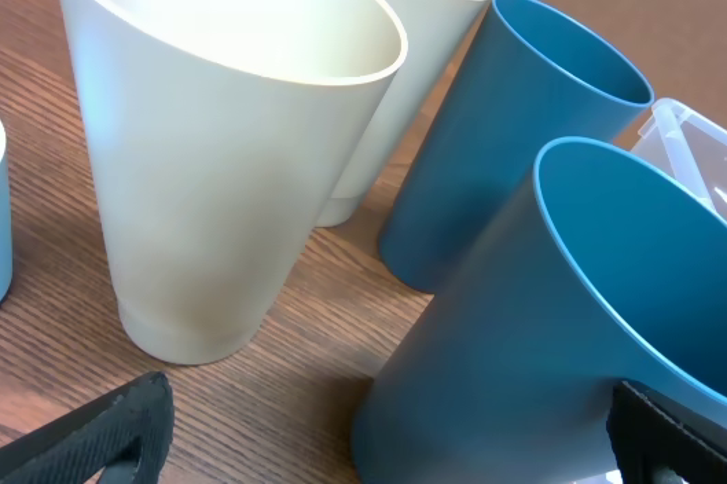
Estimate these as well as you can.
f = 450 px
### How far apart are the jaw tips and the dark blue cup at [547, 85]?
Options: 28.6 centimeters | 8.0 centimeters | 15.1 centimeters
15.1 centimeters

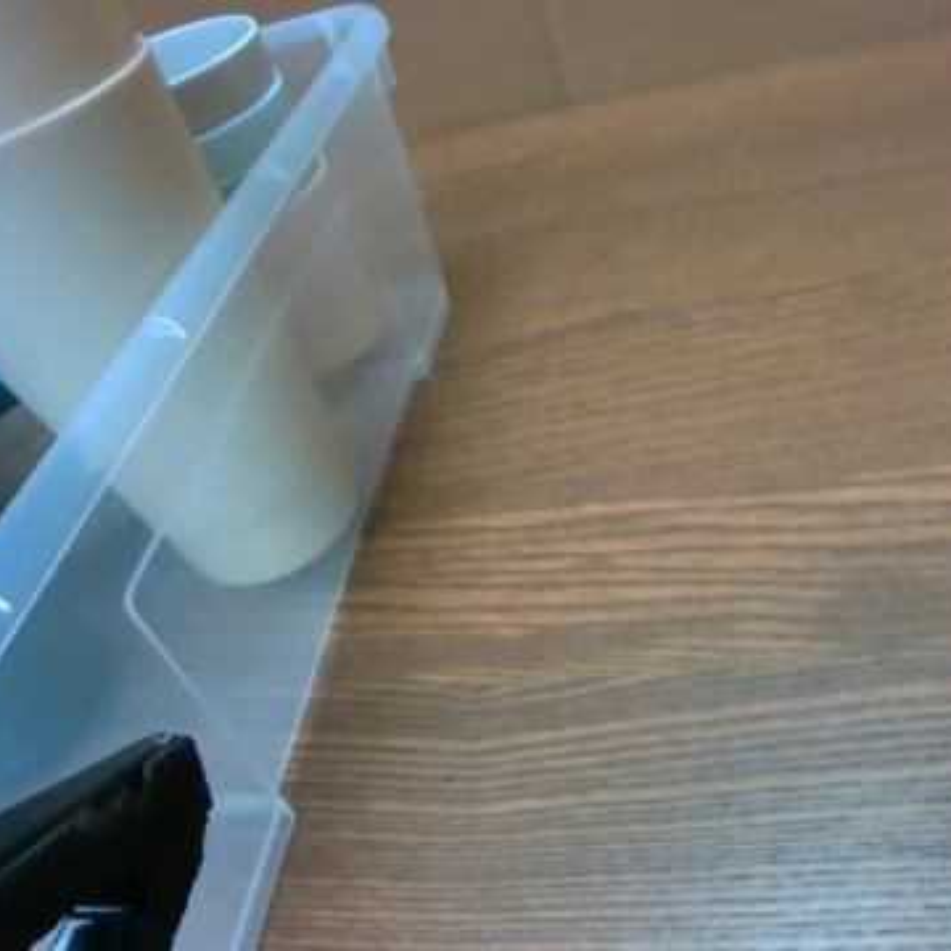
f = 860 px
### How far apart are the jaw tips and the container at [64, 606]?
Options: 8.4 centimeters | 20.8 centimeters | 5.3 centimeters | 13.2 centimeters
13.2 centimeters

